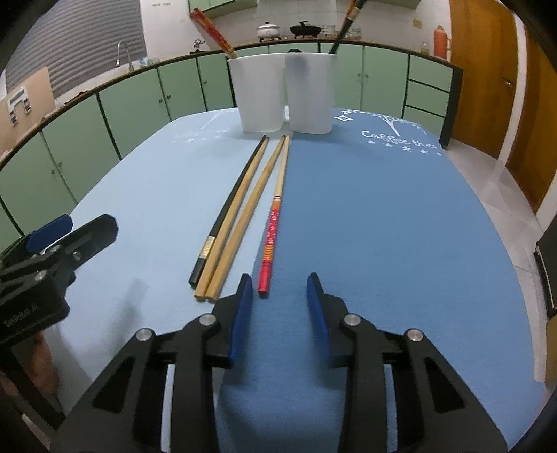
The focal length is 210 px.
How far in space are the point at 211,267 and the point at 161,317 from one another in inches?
1.97

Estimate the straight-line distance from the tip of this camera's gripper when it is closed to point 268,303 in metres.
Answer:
0.014

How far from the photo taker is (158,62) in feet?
3.293

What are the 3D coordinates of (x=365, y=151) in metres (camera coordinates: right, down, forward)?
(0.110, -0.098, 0.246)

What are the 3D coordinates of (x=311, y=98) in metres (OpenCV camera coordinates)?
(0.044, -0.176, 0.249)

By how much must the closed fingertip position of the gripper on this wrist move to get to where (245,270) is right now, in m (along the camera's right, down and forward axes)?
(-0.024, -0.008, 0.010)

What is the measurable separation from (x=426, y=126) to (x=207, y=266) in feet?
6.400

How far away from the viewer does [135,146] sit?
118.0 centimetres

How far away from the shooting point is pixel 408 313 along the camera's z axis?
4.20 inches

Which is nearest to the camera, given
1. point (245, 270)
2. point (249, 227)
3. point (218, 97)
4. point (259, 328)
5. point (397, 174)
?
point (259, 328)

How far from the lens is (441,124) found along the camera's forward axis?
1.234 meters

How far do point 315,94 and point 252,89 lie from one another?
8.7 cm

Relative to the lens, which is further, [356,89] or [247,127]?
[356,89]

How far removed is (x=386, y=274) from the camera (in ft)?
0.421

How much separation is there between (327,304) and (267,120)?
280 millimetres

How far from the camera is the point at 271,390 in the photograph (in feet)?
0.282

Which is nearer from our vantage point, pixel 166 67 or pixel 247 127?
pixel 247 127

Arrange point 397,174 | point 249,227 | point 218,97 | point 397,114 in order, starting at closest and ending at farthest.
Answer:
point 249,227 < point 397,174 < point 397,114 < point 218,97

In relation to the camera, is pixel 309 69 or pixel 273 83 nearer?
pixel 309 69

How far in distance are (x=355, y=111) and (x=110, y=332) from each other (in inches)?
19.39

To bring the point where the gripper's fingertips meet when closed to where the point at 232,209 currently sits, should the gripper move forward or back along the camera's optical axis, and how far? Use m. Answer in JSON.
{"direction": "forward", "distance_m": 0.046}

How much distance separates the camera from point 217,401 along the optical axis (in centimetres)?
8.1

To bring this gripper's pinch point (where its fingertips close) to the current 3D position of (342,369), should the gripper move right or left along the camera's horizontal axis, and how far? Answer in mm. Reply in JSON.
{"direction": "right", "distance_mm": 32}

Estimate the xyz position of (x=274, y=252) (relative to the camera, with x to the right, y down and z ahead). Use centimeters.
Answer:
(-0.4, 1.7, 14.9)

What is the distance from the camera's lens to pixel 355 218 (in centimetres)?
16.6

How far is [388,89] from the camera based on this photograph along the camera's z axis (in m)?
1.282

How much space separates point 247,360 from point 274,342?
1.8 cm
